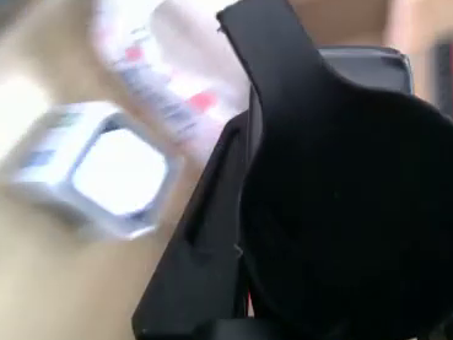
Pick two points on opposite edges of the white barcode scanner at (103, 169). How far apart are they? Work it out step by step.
Actual size ≈ 12.2 cm
Edges: (45, 134), (161, 205)
Apparent size = √((161 - 45)² + (205 - 134)²) = 136 px
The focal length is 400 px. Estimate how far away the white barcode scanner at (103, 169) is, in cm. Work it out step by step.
Distance from the camera = focal length × actual size / apparent size = 400 × 12.2 / 136 = 35.9 cm
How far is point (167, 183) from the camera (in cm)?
41.3
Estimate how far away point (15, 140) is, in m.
0.351
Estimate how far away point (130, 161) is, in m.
0.385
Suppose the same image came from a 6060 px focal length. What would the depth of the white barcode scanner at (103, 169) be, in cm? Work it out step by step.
Distance from the camera = focal length × actual size / apparent size = 6060 × 12.2 / 136 = 543.6 cm
